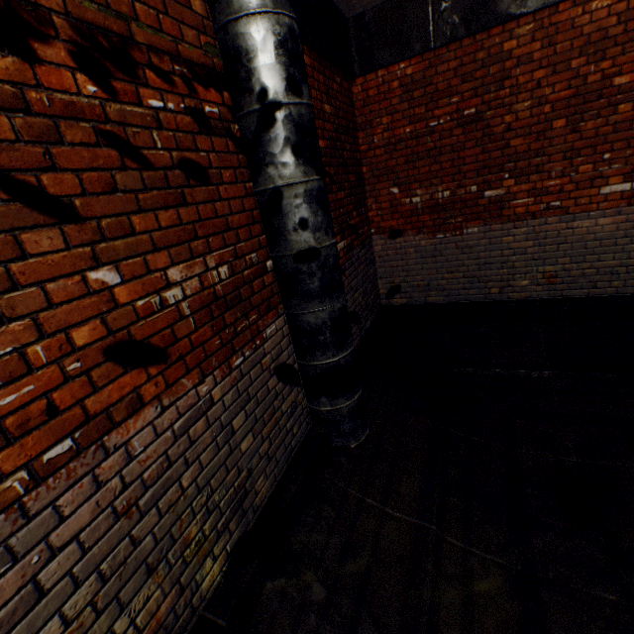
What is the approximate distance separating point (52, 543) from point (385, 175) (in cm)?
532

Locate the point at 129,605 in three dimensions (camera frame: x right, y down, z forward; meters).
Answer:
(-0.88, 1.36, 1.49)

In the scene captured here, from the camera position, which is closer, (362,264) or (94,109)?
(94,109)

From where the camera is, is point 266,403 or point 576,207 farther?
point 576,207

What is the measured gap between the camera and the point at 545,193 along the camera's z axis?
4.32 m

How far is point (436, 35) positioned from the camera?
13.3 ft

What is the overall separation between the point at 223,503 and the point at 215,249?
1.66m

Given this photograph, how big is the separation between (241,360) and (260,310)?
43 cm

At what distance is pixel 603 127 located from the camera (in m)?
3.85

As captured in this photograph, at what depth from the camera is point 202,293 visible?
195cm

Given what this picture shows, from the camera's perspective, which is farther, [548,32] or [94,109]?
[548,32]

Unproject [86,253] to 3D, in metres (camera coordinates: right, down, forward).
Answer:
(-0.99, -0.28, 1.37)

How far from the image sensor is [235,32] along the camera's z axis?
6.63ft

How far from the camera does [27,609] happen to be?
115 centimetres

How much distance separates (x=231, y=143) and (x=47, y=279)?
1.53 m

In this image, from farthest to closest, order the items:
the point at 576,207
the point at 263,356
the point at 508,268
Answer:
the point at 508,268
the point at 576,207
the point at 263,356

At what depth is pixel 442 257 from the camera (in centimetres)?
515

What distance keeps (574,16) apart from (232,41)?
13.5 ft

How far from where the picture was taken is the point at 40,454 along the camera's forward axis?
120 cm

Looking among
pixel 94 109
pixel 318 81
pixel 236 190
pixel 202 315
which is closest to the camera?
pixel 94 109

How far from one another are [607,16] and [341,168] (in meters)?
3.26

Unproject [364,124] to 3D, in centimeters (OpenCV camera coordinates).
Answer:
(72, -294, 484)

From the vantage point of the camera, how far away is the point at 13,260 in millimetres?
1145
